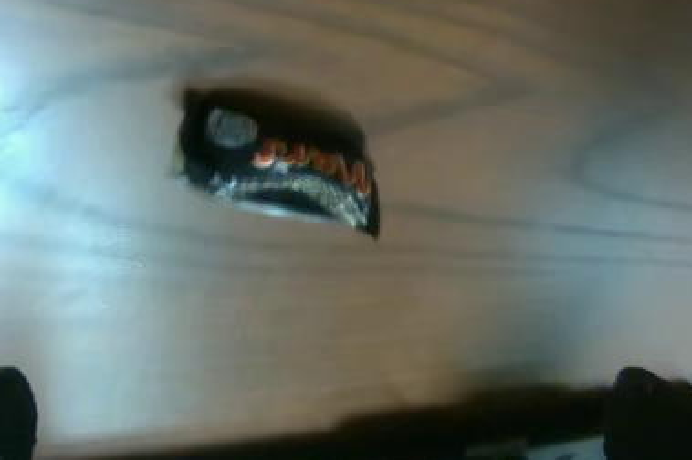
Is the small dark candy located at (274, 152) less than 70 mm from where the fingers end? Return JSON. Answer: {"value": false}
